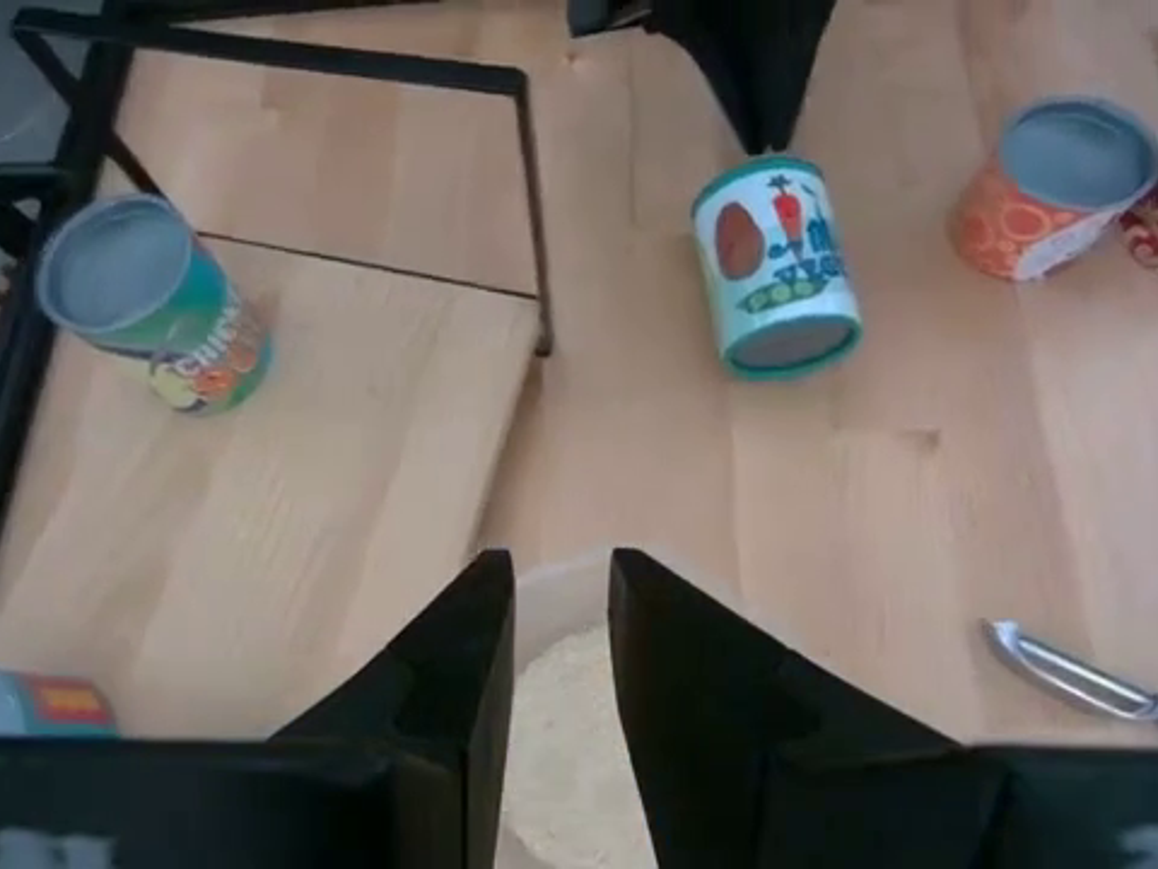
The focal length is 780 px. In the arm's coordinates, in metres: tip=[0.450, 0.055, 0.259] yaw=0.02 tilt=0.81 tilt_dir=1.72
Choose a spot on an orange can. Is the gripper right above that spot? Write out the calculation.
Orange can: pixel (1069, 170)
Where the gripper would land: (588, 743)
Error right in the picture ≈ 0.229 m
Error up in the picture ≈ 0.231 m
Picture right, in the arm's axes = (cos(yaw), sin(yaw)) = (cos(0.02), sin(0.02)) = (1.000, 0.020)
Picture up, in the arm's axes = (-sin(yaw), cos(yaw)) = (-0.020, 1.000)
Move = error right × picture right + error up × picture up = 0.229 × (1.000, 0.020) + 0.231 × (-0.020, 1.000) = (0.224, 0.236) m
Target = tip + move = (0.450, 0.055) + (0.224, 0.236) = (0.674, 0.291) m
Length of the move = √(0.224² + 0.236²) = 0.325 m
Lined up (within 0.02 m)? 0.325 ≥ 0.02, so no
